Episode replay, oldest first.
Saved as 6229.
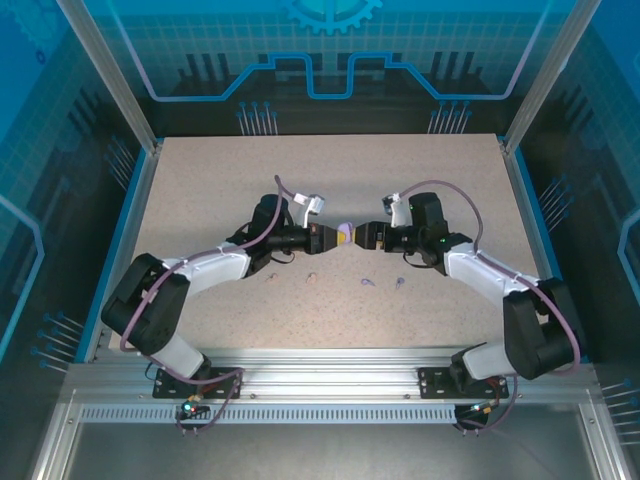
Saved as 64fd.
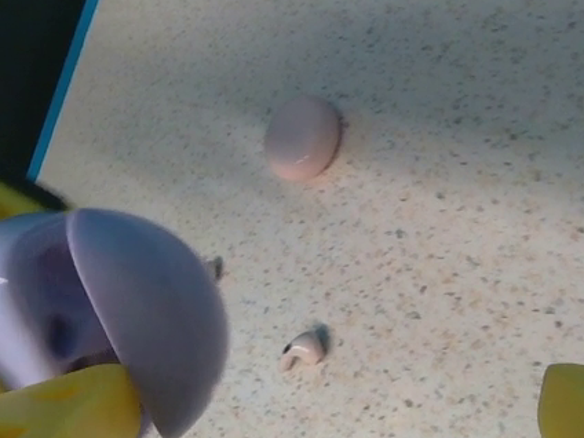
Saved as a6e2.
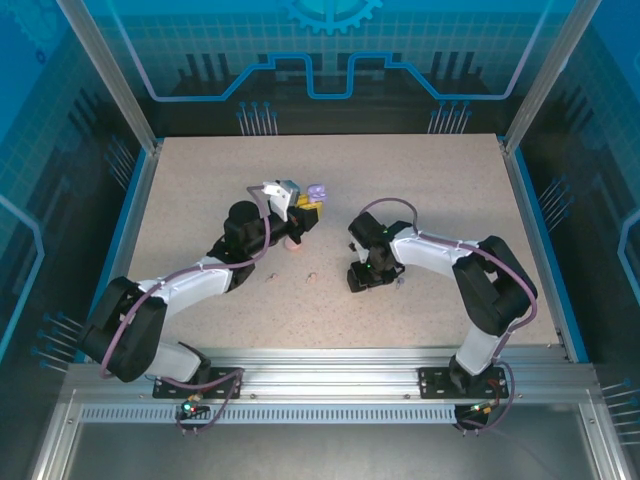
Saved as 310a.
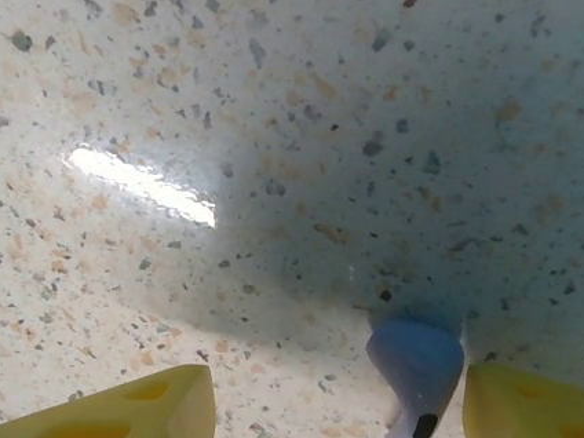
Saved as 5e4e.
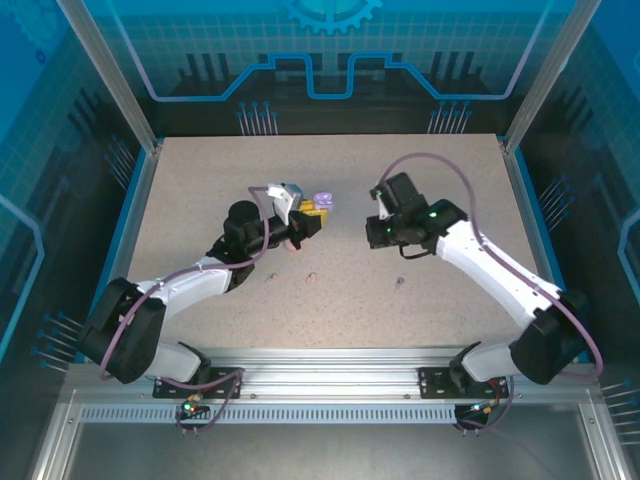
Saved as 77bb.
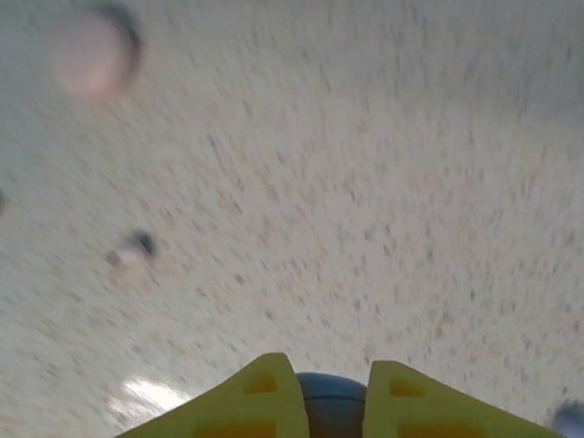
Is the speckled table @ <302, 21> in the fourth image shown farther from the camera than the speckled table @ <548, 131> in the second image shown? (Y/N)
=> N
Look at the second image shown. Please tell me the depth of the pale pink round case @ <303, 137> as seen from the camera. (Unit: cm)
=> around 28.5 centimetres
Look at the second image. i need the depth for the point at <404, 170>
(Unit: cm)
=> around 25.5 centimetres
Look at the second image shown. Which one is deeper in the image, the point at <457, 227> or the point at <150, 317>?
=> the point at <457, 227>
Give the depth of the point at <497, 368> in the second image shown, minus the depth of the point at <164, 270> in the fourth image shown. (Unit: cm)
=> 9.9 centimetres
